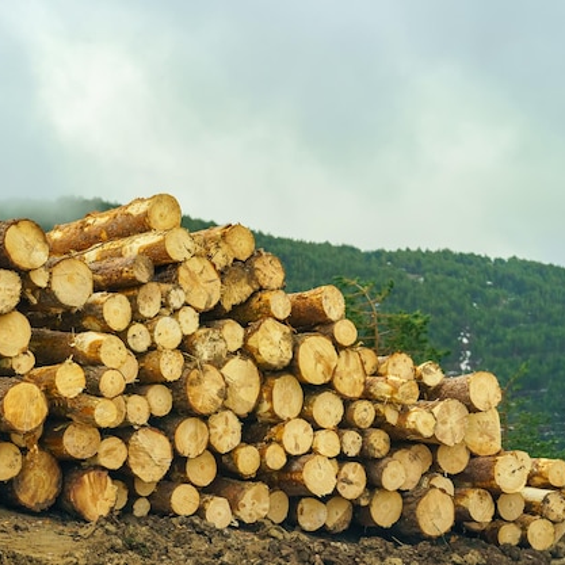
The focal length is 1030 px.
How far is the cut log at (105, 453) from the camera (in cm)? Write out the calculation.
Opposite edges: (118, 437), (99, 467)
True span ≈ 28.0 cm
Span in the image = √((118 - 99)² + (467 - 437)²) = 36 px
Depth = focal length · true span / span in the image = 1030 · 28.0 / 36 = 801.1 cm
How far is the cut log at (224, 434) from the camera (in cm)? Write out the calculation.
Opposite edges: (223, 409), (223, 454)
True span ≈ 36.8 cm
Span in the image = 454 - 409 = 45 px
Depth = focal length · true span / span in the image = 1030 · 36.8 / 45 = 842.3 cm
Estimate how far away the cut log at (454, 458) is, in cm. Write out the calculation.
Opposite edges: (433, 458), (470, 458)
True span ≈ 32.1 cm
Span in the image = 470 - 433 = 37 px
Depth = focal length · true span / span in the image = 1030 · 32.1 / 37 = 893.6 cm
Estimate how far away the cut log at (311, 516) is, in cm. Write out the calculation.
Opposite edges: (311, 497), (311, 531)
True span ≈ 29.6 cm
Span in the image = 531 - 497 = 34 px
Depth = focal length · true span / span in the image = 1030 · 29.6 / 34 = 896.7 cm
